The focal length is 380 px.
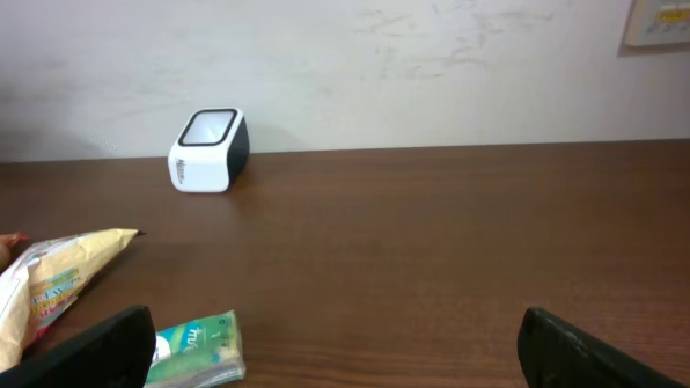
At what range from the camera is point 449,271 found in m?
0.363

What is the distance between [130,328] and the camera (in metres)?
0.084

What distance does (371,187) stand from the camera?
51.9 cm

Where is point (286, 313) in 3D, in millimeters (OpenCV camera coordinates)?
(-51, 104, 330)

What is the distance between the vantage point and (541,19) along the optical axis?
1.680ft

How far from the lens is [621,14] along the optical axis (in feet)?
1.638

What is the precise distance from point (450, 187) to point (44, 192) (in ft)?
2.031

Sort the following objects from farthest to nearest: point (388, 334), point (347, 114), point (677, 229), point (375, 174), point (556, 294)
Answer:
1. point (347, 114)
2. point (375, 174)
3. point (677, 229)
4. point (556, 294)
5. point (388, 334)

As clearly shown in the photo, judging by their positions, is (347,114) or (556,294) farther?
(347,114)

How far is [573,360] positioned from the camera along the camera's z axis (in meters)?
0.075

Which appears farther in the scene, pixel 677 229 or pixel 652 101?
pixel 652 101

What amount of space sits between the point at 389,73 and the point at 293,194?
235 mm

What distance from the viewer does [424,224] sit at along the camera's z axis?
43.3 centimetres

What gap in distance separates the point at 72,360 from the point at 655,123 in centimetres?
73.5

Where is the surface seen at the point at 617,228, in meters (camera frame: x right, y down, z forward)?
(0.288, 0.036, 0.402)

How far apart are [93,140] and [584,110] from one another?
2.731 ft

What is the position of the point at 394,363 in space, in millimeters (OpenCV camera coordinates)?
(36, 125, 281)

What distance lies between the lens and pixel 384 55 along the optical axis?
55.5 cm

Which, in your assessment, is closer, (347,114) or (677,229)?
(677,229)

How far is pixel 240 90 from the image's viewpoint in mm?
602

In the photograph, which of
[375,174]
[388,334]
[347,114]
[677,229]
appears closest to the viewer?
[388,334]

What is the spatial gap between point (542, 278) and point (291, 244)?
0.250 meters

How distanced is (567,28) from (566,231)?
296 mm
